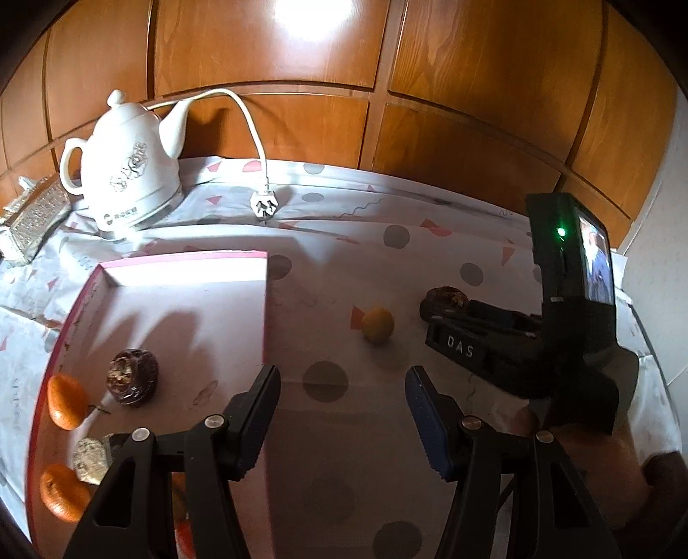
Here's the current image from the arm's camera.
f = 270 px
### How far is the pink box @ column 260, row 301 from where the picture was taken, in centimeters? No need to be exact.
21 centimeters from the camera.

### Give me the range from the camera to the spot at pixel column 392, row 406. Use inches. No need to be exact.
Somewhere near 7 inches.

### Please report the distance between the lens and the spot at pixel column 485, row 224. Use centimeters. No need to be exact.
Looks like 36 centimeters.

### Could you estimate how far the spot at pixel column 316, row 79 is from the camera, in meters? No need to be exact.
Depth: 0.28 meters.

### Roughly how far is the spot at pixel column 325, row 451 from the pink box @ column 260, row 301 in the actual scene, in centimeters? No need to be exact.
Looks like 12 centimeters.

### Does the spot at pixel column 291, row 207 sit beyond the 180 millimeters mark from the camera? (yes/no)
yes

